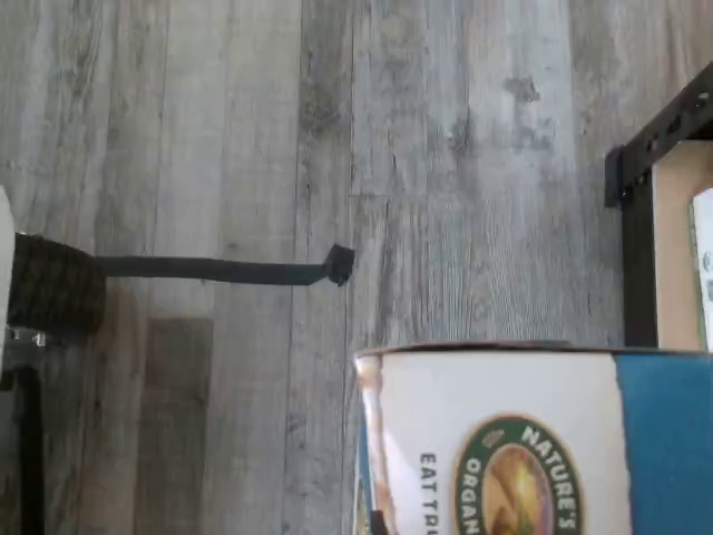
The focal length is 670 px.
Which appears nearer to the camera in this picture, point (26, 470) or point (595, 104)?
point (26, 470)

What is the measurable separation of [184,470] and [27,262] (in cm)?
21.8

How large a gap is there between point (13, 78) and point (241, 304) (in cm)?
30.1

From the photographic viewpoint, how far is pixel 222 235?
0.59 m

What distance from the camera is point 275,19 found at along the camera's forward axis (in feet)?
2.07

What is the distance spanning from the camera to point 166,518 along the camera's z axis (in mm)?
545

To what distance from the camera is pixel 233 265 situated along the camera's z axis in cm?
58.6

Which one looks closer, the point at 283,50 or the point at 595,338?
the point at 595,338

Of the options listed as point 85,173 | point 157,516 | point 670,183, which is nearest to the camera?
point 670,183

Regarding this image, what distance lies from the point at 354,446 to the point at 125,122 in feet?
1.16

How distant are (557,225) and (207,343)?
0.32m

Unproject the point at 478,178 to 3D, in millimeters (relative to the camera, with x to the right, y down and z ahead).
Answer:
(100, -89, 595)

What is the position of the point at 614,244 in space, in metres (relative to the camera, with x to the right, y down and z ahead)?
(0.215, -0.030, 0.583)

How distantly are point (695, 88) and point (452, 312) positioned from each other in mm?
246

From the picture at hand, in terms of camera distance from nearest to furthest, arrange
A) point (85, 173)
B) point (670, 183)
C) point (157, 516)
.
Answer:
point (670, 183), point (157, 516), point (85, 173)

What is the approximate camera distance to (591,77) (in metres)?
0.61

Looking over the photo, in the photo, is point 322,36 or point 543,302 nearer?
point 543,302

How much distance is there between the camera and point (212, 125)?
611 millimetres

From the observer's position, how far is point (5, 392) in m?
0.56

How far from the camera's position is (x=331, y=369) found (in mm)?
566

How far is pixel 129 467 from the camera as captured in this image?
0.55 metres

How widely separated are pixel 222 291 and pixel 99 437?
15.5 cm

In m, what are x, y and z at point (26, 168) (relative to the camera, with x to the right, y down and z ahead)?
(-0.304, -0.099, 0.605)
